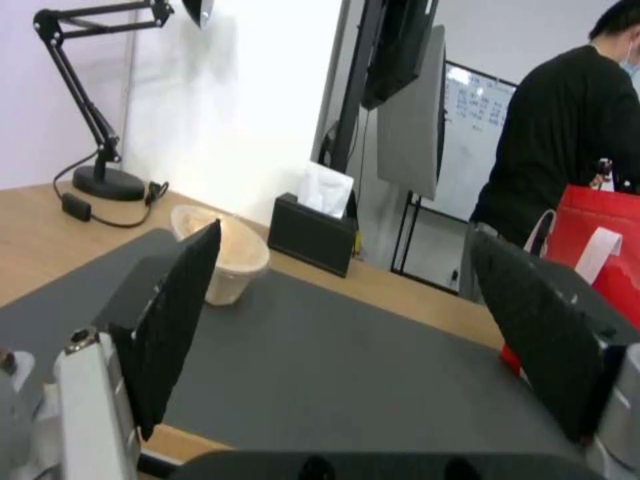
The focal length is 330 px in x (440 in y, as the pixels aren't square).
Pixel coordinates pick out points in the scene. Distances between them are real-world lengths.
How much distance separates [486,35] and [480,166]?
0.831 metres

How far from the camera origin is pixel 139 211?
2.316 ft

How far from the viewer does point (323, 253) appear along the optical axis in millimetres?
752

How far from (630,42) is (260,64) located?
4.548 feet

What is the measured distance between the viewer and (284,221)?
2.469ft

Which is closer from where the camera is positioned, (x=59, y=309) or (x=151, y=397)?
(x=151, y=397)

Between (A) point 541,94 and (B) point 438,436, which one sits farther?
(A) point 541,94

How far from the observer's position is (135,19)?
33.53 inches

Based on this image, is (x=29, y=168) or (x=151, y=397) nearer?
(x=151, y=397)

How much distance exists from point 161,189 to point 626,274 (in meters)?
0.904

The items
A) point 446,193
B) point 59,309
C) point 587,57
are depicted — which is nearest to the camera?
point 59,309

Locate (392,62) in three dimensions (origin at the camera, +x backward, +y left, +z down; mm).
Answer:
(-892, -207, -373)

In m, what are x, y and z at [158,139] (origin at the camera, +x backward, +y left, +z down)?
(-0.902, 0.445, -0.215)

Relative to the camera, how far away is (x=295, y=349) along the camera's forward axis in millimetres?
449

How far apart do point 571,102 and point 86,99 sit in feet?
4.984

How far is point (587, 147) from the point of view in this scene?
1.158 m

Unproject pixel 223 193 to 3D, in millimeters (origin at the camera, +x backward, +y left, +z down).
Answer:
(-916, 265, -102)

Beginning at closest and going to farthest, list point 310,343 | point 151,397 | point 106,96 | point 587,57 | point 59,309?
1. point 151,397
2. point 59,309
3. point 310,343
4. point 106,96
5. point 587,57

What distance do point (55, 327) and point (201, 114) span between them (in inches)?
25.41

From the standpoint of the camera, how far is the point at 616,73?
111.5cm

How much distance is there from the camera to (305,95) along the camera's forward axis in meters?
0.868

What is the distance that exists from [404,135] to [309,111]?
124.8cm

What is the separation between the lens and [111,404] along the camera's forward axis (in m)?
0.062
